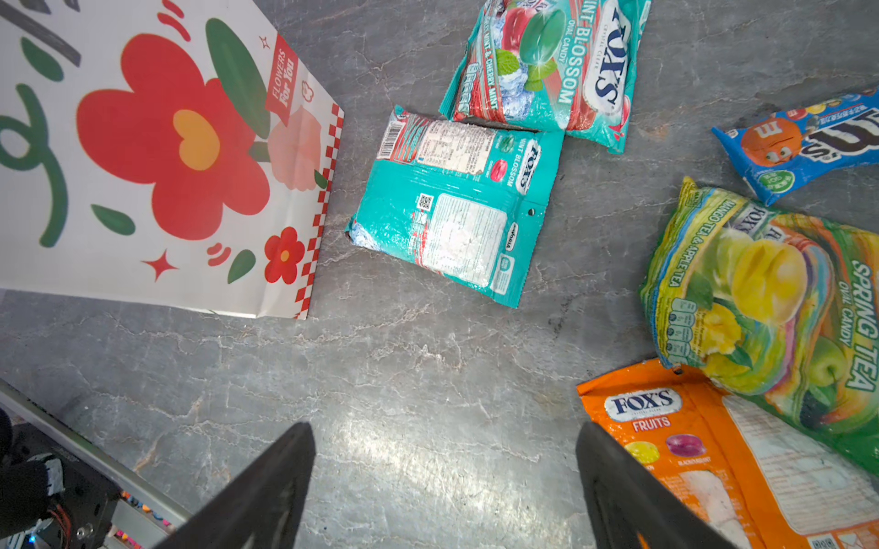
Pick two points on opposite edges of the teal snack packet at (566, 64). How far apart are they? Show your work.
Real span ≈ 13.8 cm
Opposite edges: (468, 46), (636, 77)
Span in the image = √((636 - 468)² + (77 - 46)²) = 171 px
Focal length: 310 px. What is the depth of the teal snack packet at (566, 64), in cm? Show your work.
Distance from the camera = focal length · real span / span in the image = 310 · 13.8 / 171 = 25.0 cm
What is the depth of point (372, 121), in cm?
32.4
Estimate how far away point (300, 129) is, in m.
0.271
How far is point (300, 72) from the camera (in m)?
0.268
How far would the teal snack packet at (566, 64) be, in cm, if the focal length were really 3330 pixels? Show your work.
Distance from the camera = focal length · real span / span in the image = 3330 · 13.8 / 171 = 268.7 cm
